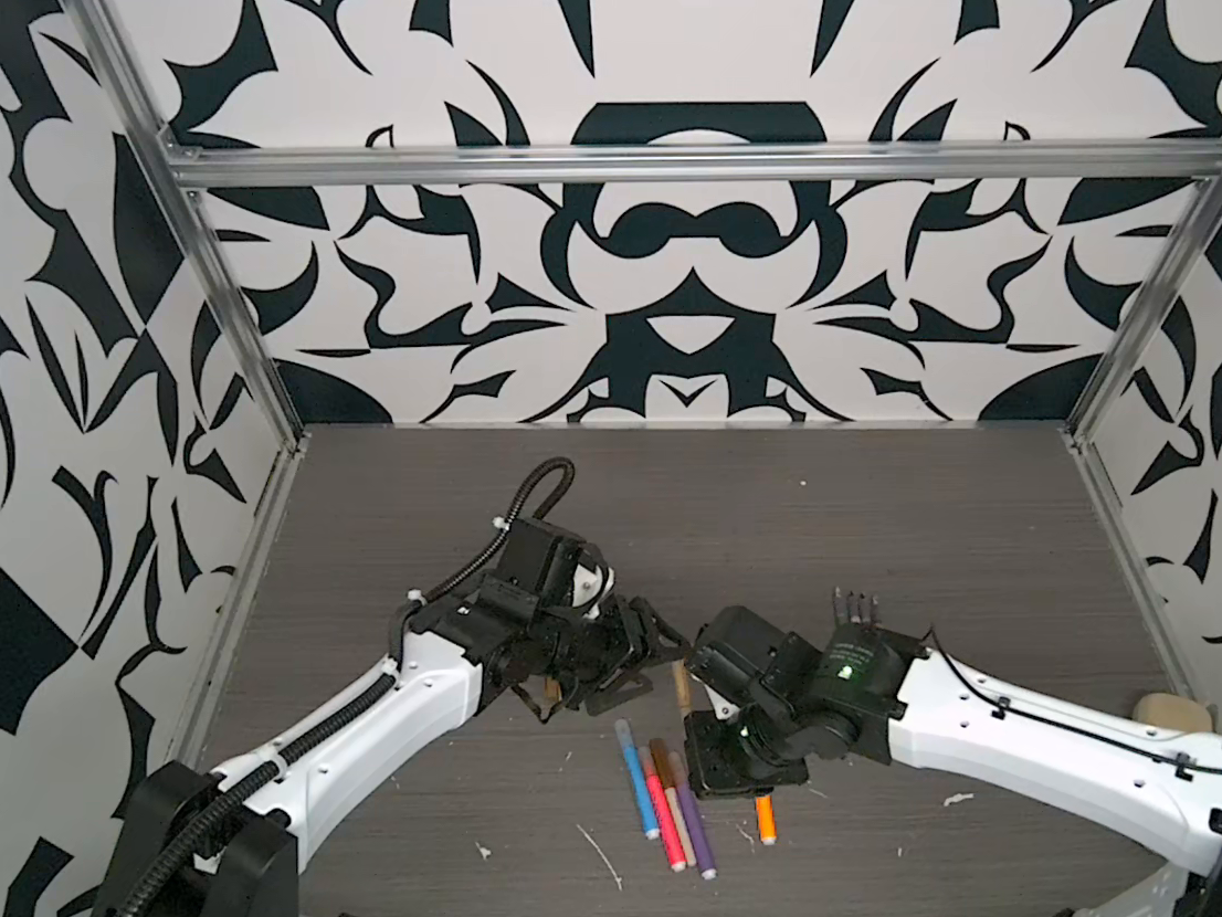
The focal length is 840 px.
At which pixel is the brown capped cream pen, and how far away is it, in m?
(660, 749), 0.916 m
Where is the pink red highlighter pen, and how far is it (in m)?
(671, 839), 0.848 m
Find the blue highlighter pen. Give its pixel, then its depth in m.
(650, 828), 0.857 m
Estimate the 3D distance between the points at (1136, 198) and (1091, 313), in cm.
16.8
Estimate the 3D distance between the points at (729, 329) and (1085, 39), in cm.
50.6
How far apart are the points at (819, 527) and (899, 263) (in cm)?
35.9
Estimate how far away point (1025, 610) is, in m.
1.033
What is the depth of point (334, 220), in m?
1.019
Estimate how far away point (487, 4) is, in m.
0.839
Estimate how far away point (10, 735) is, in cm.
74.1
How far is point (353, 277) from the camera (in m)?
1.083
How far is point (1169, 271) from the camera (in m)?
1.047
